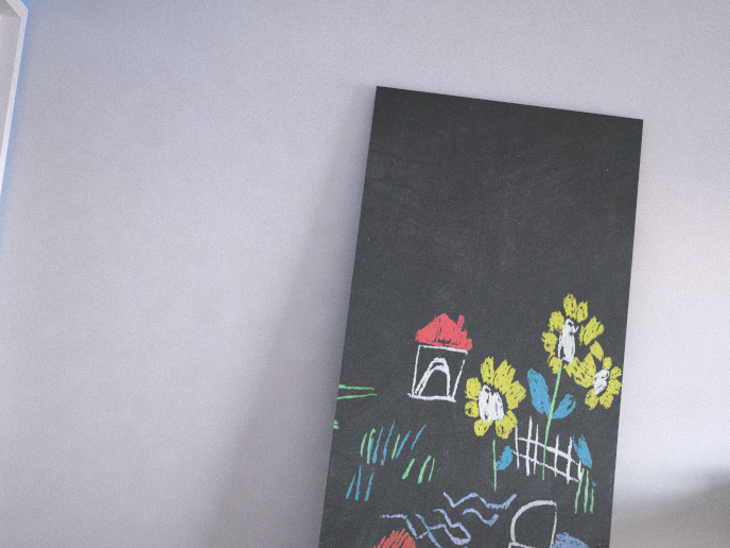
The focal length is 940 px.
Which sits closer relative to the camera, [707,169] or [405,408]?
[405,408]

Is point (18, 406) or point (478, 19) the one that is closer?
point (18, 406)

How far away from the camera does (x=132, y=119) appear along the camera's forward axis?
338 cm

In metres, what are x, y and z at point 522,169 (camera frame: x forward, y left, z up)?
(3.37, -0.55, 0.37)

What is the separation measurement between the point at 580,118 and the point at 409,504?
4.89ft

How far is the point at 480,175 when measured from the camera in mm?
3354

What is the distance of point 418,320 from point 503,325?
292mm

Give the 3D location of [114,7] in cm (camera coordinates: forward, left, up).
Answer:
(341, 91, 97)

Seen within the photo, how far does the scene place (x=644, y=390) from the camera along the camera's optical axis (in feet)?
11.0

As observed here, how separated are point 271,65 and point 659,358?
68.4 inches

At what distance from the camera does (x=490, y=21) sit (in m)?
3.48

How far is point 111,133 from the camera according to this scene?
11.0 ft

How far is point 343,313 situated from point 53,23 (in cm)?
149

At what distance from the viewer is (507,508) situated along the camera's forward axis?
3.13 m

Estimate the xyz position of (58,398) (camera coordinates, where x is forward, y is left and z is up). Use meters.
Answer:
(3.26, 1.09, -0.44)

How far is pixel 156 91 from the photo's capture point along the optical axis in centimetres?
339

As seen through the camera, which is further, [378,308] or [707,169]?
[707,169]

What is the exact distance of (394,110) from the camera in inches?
133

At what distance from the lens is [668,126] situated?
3470 mm

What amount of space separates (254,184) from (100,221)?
22.4 inches

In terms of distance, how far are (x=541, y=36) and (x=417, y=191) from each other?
0.74 metres
